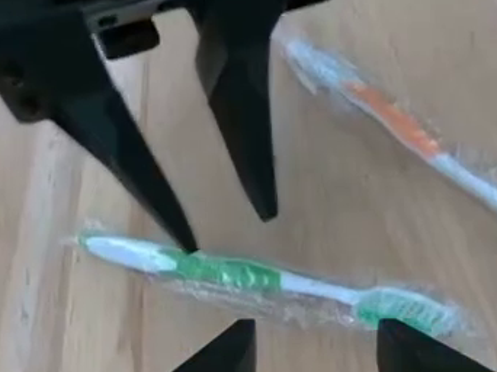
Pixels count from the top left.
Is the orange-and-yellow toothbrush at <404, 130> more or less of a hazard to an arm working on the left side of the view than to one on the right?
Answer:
less
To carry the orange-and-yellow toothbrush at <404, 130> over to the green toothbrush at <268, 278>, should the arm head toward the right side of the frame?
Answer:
no
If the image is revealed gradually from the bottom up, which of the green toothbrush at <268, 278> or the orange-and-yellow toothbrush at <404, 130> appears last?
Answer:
the orange-and-yellow toothbrush
